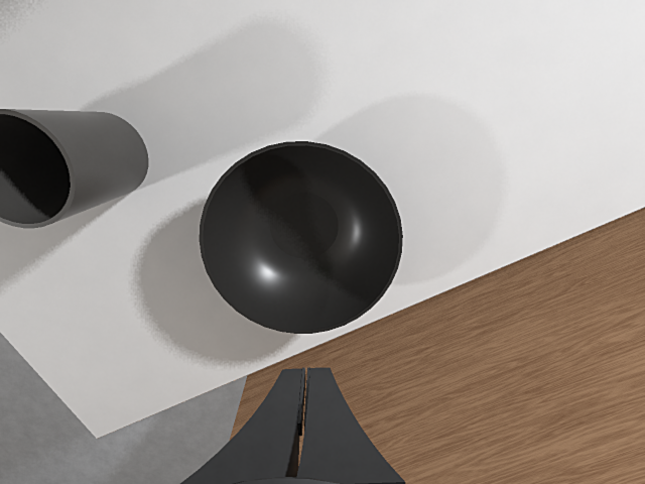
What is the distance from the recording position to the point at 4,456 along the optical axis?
1677 millimetres

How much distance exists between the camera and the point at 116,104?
1.016ft

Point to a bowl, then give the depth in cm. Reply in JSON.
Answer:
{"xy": [300, 237], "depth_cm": 34.6}

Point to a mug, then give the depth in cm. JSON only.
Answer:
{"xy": [42, 170], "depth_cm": 29.1}

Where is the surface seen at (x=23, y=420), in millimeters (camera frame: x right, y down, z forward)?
(-1336, 800, 1611)

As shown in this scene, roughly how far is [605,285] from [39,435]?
7.191 feet

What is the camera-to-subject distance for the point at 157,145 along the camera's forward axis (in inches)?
12.64

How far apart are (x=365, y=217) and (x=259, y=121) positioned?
126mm

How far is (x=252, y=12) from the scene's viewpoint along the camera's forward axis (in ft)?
0.947

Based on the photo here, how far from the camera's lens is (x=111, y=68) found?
0.986 ft

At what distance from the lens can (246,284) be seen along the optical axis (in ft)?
1.079

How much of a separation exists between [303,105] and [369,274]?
0.160m

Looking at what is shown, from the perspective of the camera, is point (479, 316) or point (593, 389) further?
point (479, 316)

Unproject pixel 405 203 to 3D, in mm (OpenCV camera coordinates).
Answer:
(78, -37, 340)

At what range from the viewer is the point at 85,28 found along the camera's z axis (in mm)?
291

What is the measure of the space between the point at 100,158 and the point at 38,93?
121mm

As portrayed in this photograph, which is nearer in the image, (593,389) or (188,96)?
(188,96)

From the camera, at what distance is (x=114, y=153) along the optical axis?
27.1 cm

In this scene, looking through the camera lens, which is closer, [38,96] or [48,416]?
[38,96]
